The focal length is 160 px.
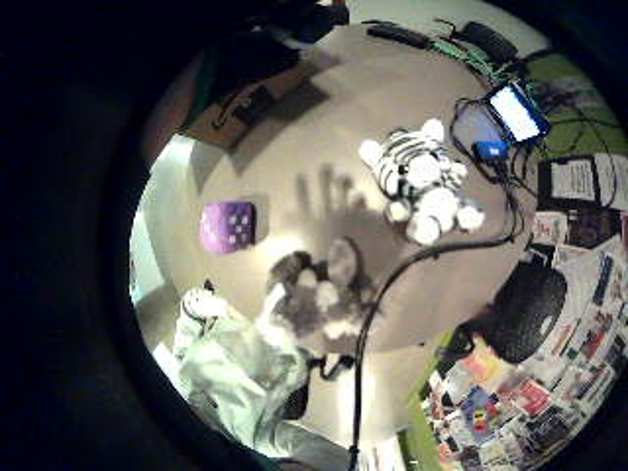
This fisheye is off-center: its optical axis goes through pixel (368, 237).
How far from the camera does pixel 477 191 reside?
238 mm

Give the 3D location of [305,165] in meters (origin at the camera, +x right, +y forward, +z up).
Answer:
(-0.090, 0.203, 0.102)

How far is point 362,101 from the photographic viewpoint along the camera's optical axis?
0.21m

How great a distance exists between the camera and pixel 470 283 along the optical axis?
9.64 inches

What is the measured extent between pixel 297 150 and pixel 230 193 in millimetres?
130

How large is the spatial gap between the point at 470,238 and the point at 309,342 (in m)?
0.32

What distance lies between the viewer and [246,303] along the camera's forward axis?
20.2 centimetres

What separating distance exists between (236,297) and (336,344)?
187 millimetres

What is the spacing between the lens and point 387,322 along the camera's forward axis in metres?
0.23

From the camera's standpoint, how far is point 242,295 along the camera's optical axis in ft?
0.66

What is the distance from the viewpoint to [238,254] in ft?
0.65

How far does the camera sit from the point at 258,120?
0.19 metres

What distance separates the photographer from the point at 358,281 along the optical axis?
215 millimetres

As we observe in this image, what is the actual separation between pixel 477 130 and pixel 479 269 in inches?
11.29

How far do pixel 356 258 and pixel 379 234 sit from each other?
45 mm

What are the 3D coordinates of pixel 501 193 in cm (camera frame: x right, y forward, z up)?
(27.5, 24.8, 9.1)

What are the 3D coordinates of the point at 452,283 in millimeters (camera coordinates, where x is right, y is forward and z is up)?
(141, 240, -78)

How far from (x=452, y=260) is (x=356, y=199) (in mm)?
179
